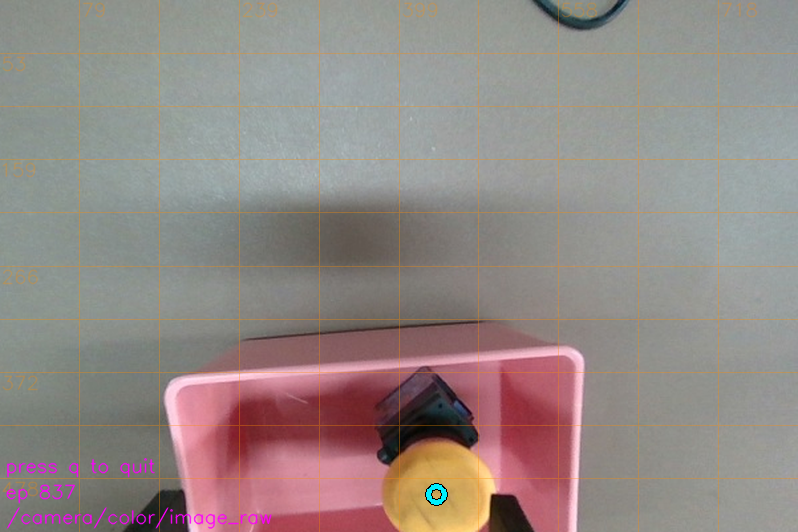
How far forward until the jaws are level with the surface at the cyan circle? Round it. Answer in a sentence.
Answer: The fingertips would draw level with the surface at the cyan circle after a forward move of 1 cm.
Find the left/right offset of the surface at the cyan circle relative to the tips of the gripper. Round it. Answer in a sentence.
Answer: Seen from the wrist camera, the surface at the cyan circle is offset from the fingertips by 3 cm right.
